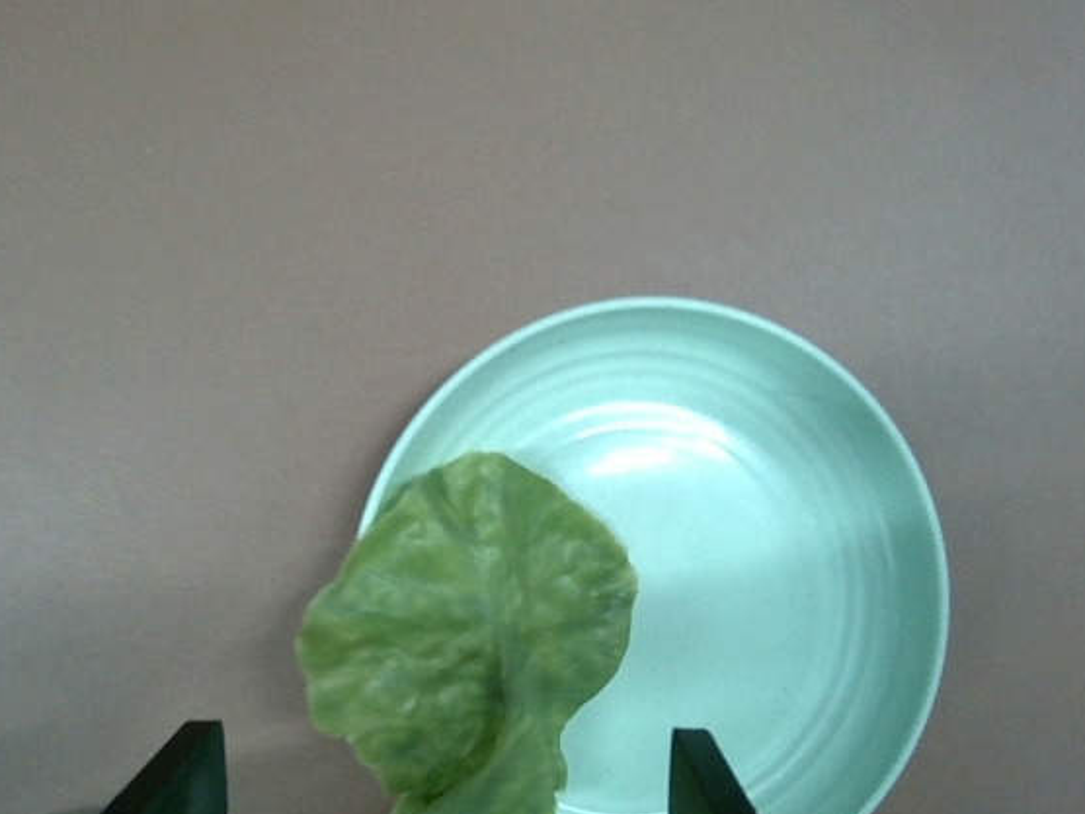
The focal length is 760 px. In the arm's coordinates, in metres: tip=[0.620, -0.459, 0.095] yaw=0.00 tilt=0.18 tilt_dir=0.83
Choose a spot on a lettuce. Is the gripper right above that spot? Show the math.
Lettuce: at (471, 623)
Going straight down, the gripper lands at: (437, 698)
Gap right in the picture ~ 0.010 m
Gap up in the picture ~ 0.020 m
Picture right, in the arm's axes = (cos(yaw), sin(yaw)) = (cos(0.00), sin(0.00)) = (1.000, 0.000)
Picture up, in the arm's axes = (-sin(yaw), cos(yaw)) = (0.000, 1.000)
Move = gap right * picture right + gap up * picture up = 0.010 * (1.000, 0.000) + 0.020 * (0.000, 1.000) = (0.010, 0.020) m
Goal = tip + move = (0.620, -0.459) + (0.010, 0.020) = (0.630, -0.439) m
Distance to move = sqrt(0.010**2 + 0.020**2) = 0.022 m
Lined up (within 0.02 m)? 0.022 >= 0.02, so no
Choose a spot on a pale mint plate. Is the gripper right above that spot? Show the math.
Pale mint plate: at (760, 488)
Going straight down, the gripper lands at: (437, 698)
Gap right in the picture ~ 0.116 m
Gap up in the picture ~ 0.061 m
Picture right, in the arm's axes = (cos(yaw), sin(yaw)) = (cos(0.00), sin(0.00)) = (1.000, 0.000)
Picture up, in the arm's axes = (-sin(yaw), cos(yaw)) = (0.000, 1.000)
Move = gap right * picture right + gap up * picture up = 0.116 * (1.000, 0.000) + 0.061 * (0.000, 1.000) = (0.116, 0.061) m
Goal = tip + move = (0.620, -0.459) + (0.116, 0.061) = (0.736, -0.398) m
Distance to move = sqrt(0.116**2 + 0.061**2) = 0.131 m
Lined up (within 0.02 m)? 0.131 >= 0.02, so no
